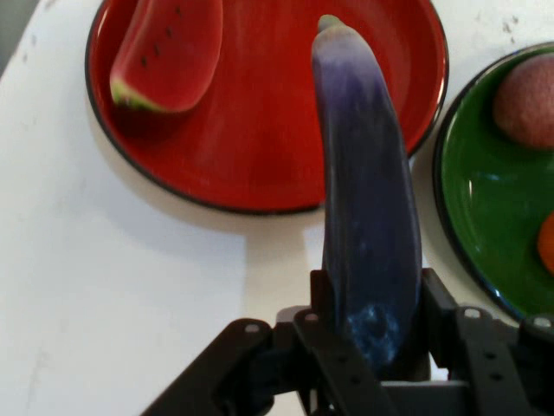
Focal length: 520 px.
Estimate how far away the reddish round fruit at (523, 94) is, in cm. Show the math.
Real span ≈ 5.4 cm
Edge pixels: (523, 61), (523, 144)
Span in pixels = 144 - 61 = 83 px
Depth = focal length × real span / span in pixels = 520 × 5.4 / 83 = 33.8 cm
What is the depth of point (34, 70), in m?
0.388
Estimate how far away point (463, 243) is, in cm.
31.4
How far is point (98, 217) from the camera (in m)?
0.350
